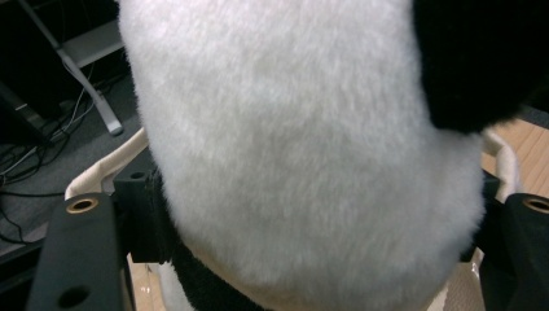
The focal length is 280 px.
Pixel (216, 239) — depth?
I'd estimate 0.065 m.
Out of pixel (48, 29) and pixel (206, 55), which is closer in?
It's pixel (206, 55).
How far apart are pixel (48, 29) and pixel (268, 266) in real space, point to point?
1.932 m or so.
Quick one: depth of pixel (109, 144)?
Its depth is about 1.481 m.
So how far away from us is pixel (268, 266) in this picture?
That's 0.064 m.
Which one's further back, pixel (390, 264) or pixel (58, 14)?
Pixel (58, 14).
What is the true 3D distance from pixel (206, 55) to pixel (58, 14)?
approx 1.934 m
